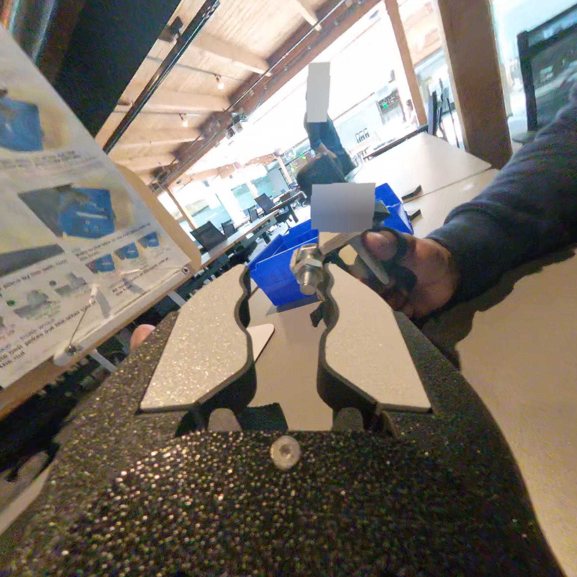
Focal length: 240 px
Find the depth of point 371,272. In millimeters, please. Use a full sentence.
Measured from the camera, point 371,272 is 208 mm away.
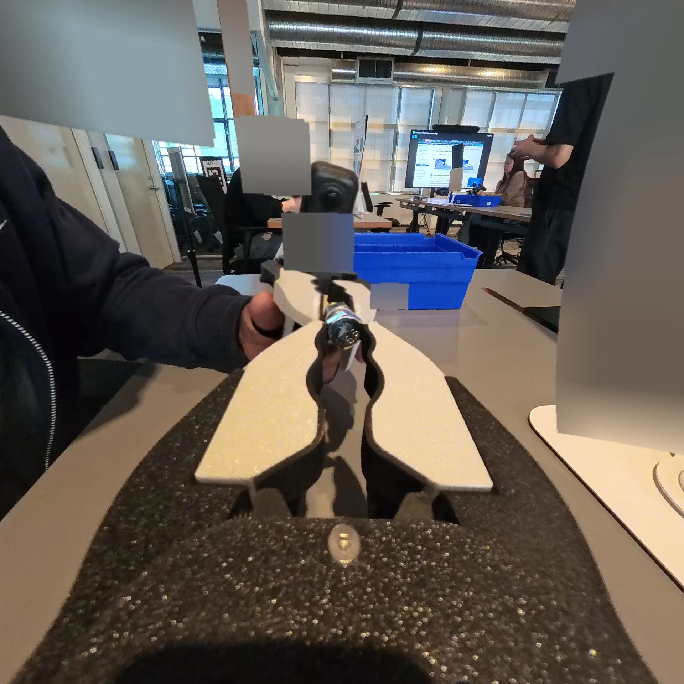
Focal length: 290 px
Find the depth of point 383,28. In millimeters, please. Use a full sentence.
Measured from the camera, point 383,28 is 3868 mm away.
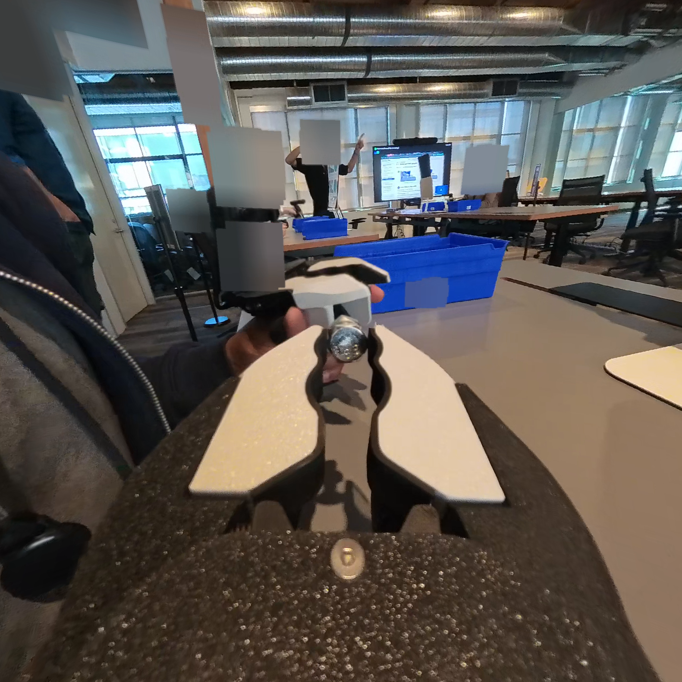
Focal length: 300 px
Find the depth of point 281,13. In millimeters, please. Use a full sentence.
Measured from the camera, point 281,13 is 3512 mm away.
